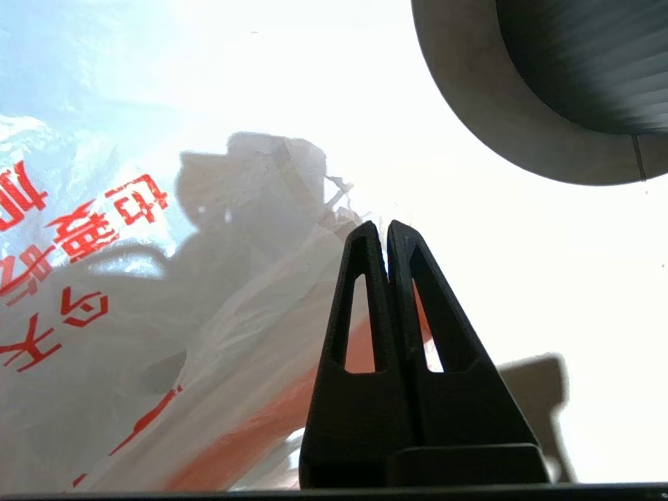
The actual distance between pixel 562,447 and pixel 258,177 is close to 316 mm.
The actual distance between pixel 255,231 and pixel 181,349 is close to 66 mm.
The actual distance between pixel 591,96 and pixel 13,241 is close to 306 mm.
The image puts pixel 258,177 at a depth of 225 mm.
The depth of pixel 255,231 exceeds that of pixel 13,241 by 46 mm.
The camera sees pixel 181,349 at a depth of 216 mm.
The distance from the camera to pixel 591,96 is 269 mm.
